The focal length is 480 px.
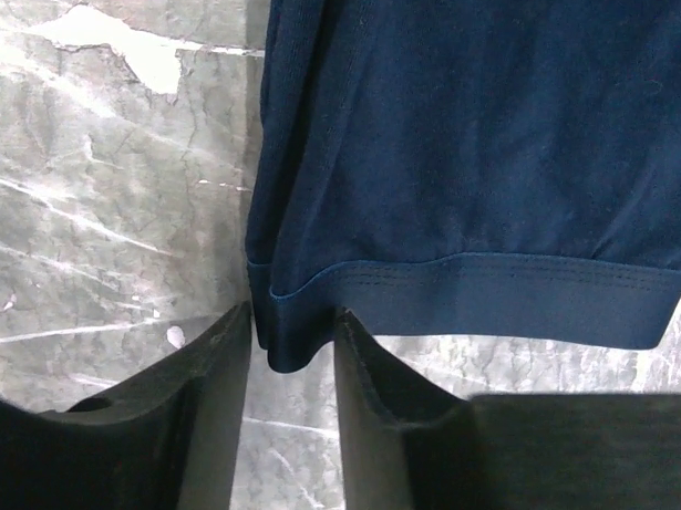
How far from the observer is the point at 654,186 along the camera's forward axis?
0.171 meters

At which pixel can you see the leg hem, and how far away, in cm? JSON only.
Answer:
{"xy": [450, 298], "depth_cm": 17.2}

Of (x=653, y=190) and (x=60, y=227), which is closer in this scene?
(x=60, y=227)

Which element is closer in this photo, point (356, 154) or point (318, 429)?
point (356, 154)

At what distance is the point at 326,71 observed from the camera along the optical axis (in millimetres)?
123

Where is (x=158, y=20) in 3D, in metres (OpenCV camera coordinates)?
(-0.043, -0.055, 0.110)

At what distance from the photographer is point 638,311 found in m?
0.191

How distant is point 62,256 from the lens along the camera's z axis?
0.408ft

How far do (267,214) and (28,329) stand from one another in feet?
0.247

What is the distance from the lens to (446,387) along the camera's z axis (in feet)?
0.649

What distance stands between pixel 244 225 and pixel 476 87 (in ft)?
0.257

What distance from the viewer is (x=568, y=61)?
0.484 feet

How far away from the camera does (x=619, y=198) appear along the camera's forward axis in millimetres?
169

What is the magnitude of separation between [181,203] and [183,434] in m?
0.077

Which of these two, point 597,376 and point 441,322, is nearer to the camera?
point 441,322

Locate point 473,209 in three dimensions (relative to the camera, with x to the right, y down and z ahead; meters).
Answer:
(0.043, -0.015, 0.160)

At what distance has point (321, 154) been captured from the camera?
13.0cm

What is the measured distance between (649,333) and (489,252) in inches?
3.27
